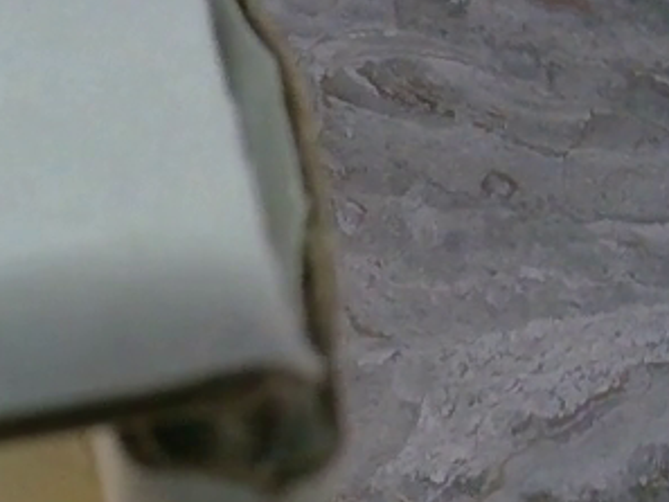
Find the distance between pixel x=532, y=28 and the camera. Approx. 38.3 centimeters.
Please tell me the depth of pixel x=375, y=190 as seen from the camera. Approx. 33.7 centimeters.
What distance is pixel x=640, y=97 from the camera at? Approx. 38.8 centimeters.
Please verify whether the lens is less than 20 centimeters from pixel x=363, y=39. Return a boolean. False
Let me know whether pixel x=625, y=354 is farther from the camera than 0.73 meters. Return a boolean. False
